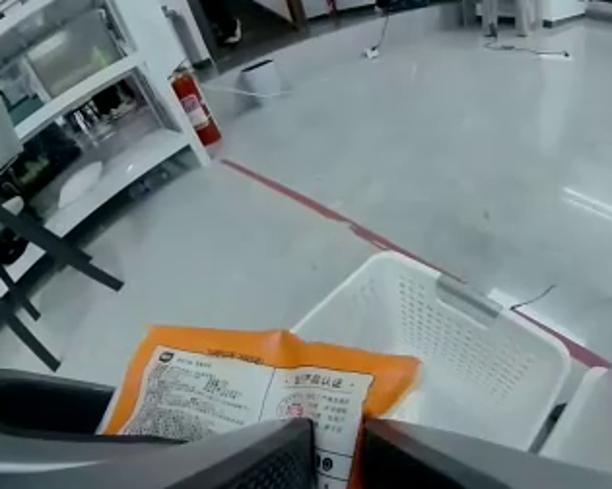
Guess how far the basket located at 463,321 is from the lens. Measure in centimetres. 30.8 centimeters.
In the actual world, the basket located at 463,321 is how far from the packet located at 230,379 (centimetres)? 28.8 centimeters.
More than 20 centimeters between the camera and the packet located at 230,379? No.
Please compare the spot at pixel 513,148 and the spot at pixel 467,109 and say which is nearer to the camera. The spot at pixel 513,148.
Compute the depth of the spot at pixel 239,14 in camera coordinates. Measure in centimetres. 346.3 centimeters.
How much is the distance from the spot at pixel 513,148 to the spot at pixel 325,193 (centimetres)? 62.8 centimeters.
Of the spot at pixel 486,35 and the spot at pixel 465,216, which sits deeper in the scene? The spot at pixel 486,35.
